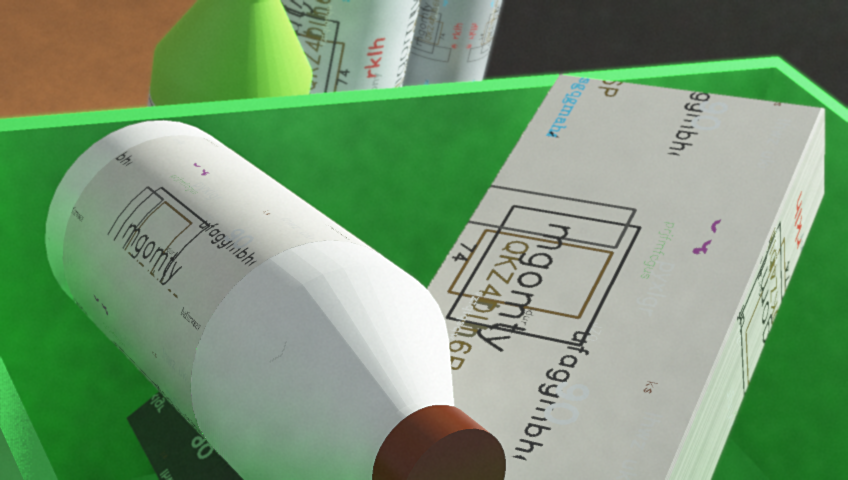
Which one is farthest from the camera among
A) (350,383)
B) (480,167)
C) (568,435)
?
(480,167)

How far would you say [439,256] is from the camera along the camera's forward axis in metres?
0.623

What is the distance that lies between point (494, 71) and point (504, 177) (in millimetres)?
691

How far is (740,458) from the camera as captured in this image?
0.699 m

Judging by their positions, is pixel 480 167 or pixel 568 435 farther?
pixel 480 167

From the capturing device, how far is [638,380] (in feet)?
1.437

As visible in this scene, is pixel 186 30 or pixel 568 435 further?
pixel 186 30

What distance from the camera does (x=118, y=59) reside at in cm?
220.1

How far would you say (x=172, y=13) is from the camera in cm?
235.7

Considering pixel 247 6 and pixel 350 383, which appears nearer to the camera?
pixel 350 383

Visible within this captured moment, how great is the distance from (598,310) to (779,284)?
0.073m

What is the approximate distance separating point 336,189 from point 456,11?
269 mm

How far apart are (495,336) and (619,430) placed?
5.4cm

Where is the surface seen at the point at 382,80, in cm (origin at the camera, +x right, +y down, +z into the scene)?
(-2.1, -8.0, 77.1)

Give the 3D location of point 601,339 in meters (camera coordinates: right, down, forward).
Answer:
(0.052, 0.029, 0.453)

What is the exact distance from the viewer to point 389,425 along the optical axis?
0.367 metres

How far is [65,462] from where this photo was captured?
1.927 ft

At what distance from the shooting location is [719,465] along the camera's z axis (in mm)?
692

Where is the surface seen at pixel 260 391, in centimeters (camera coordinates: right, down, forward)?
(-4.0, 3.7, 37.9)

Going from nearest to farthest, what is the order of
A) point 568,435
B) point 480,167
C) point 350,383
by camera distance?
point 350,383
point 568,435
point 480,167

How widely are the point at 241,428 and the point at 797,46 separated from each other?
83.2 centimetres

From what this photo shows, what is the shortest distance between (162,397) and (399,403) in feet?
0.593

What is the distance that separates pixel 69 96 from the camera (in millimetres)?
2088
